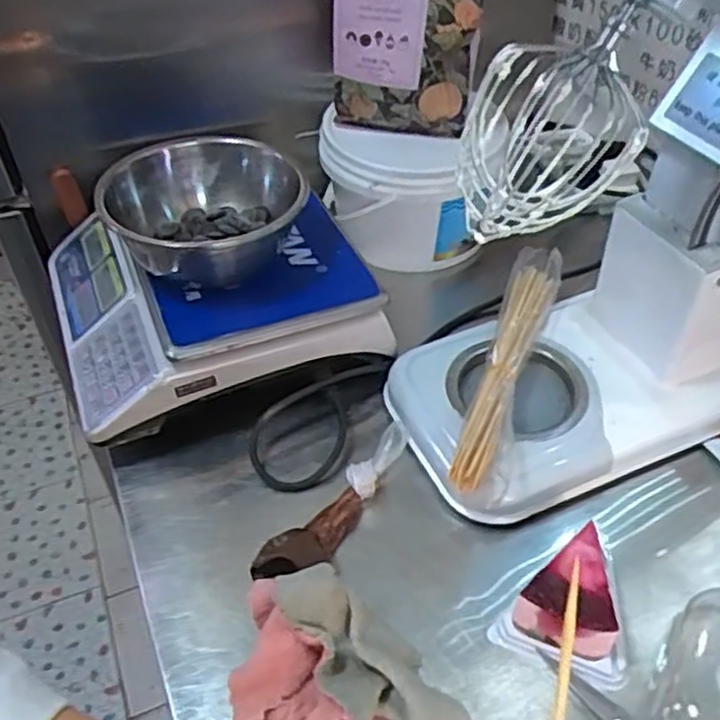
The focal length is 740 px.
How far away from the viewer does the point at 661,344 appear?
2.435ft

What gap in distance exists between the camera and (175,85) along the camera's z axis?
108.5cm

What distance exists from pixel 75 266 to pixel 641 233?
2.071ft

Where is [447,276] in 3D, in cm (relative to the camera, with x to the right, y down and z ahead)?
(11.5, -11.0, 96.8)

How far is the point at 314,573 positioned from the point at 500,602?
0.538 feet

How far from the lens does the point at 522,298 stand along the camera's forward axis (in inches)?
30.87

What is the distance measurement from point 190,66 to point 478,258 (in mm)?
495

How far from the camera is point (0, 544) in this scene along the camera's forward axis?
1.536 metres

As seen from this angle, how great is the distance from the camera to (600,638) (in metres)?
0.570

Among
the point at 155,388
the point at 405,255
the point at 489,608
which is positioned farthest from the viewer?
the point at 405,255

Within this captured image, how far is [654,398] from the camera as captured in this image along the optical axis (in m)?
0.720

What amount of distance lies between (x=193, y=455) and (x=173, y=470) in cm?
2.5

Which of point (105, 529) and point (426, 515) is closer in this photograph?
point (426, 515)

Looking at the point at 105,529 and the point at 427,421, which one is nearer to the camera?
the point at 427,421

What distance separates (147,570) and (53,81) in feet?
2.686

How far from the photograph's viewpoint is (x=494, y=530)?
0.683 meters

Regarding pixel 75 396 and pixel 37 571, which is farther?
pixel 37 571

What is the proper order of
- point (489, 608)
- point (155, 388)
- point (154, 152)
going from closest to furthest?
point (489, 608)
point (155, 388)
point (154, 152)

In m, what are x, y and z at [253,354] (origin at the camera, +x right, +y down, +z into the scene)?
(-0.105, -0.005, 0.730)

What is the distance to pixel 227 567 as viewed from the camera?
0.662 m

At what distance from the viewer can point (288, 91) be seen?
1009mm

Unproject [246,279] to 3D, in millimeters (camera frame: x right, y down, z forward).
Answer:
(-118, -83, 764)

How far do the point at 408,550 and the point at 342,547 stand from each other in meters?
0.062
